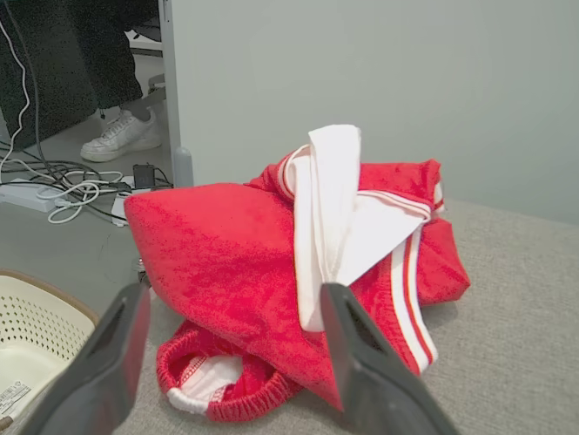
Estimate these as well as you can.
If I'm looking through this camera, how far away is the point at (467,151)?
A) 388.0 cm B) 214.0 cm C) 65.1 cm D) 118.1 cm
C

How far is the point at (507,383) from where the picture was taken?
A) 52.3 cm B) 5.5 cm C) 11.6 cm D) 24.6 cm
D

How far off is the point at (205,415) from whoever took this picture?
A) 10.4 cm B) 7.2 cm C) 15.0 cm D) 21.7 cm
D

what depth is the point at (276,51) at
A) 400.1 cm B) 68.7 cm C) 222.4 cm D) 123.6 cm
B

